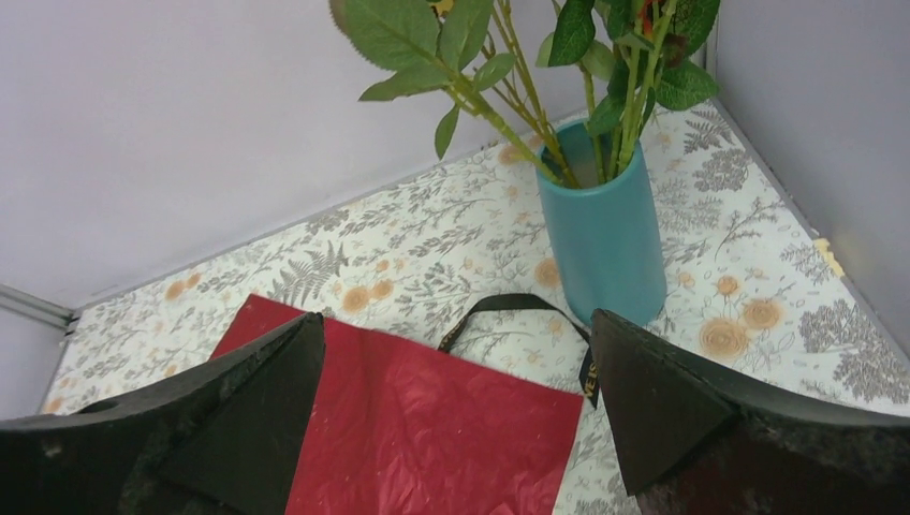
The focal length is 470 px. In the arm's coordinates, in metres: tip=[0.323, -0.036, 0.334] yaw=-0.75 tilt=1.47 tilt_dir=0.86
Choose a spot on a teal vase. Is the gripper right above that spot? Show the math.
Teal vase: pixel (601, 217)
Going straight down, the gripper lands at: (602, 478)
Gap right in the picture ≈ 0.049 m
Gap up in the picture ≈ 0.134 m
Picture right, in the arm's axes = (cos(yaw), sin(yaw)) = (cos(-0.75), sin(-0.75)) = (0.732, -0.682)
Picture up, in the arm's axes = (-sin(yaw), cos(yaw)) = (0.682, 0.732)
Move = gap right × picture right + gap up × picture up = 0.049 × (0.732, -0.682) + 0.134 × (0.682, 0.732) = (0.127, 0.065) m
New position = tip + move = (0.323, -0.036) + (0.127, 0.065) = (0.450, 0.029) m
Length of the move = √(0.127² + 0.065²) = 0.143 m
Lined up (within 0.02 m)? 0.143 ≥ 0.02, so no
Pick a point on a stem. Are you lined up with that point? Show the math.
Stem: pixel (589, 81)
Going straight down, the gripper lands at: (602, 478)
Gap right in the picture ≈ 0.062 m (measured parallel to the ground, though from here the point appears left of the landing spot)
Gap up in the picture ≈ 0.201 m
Picture right, in the arm's axes = (cos(yaw), sin(yaw)) = (cos(-0.75), sin(-0.75)) = (0.732, -0.682)
Picture up, in the arm's axes = (-sin(yaw), cos(yaw)) = (0.682, 0.732)
Move = gap right × picture right + gap up × picture up = 0.062 × (0.732, -0.682) + 0.201 × (0.682, 0.732) = (0.182, 0.105) m
New position = tip + move = (0.323, -0.036) + (0.182, 0.105) = (0.505, 0.069) m
Length of the move = √(0.182² + 0.105²) = 0.210 m
Lined up (within 0.02 m)? 0.210 ≥ 0.02, so no
